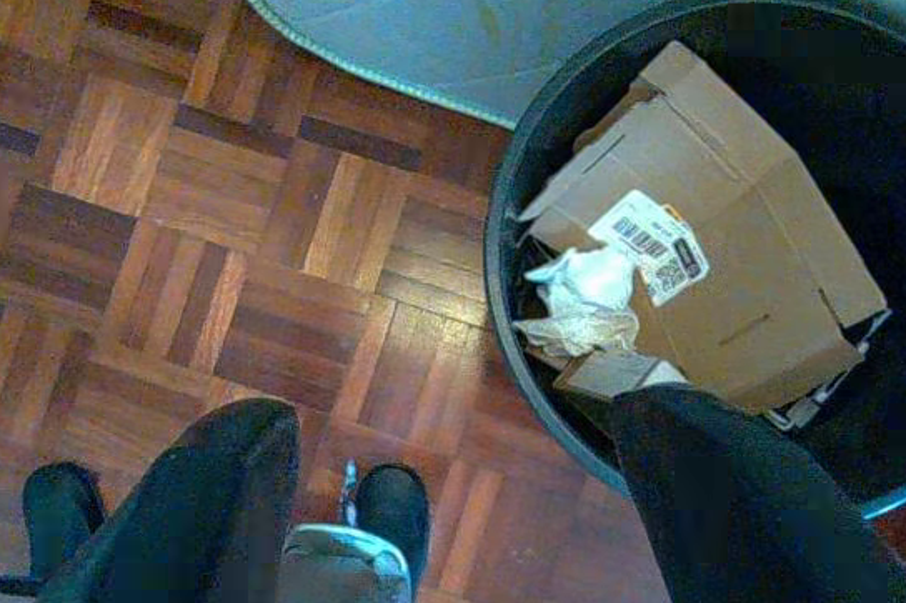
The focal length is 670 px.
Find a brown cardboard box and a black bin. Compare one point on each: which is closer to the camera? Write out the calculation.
Brown cardboard box: at (748, 294), depth ≈ 44.0 cm
Black bin: at (888, 125), depth ≈ 39.7 cm
Compare the depths: 39.7 < 44.0
Closer: black bin
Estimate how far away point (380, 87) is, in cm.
65.7
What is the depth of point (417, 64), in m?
0.590
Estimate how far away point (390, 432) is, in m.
0.653
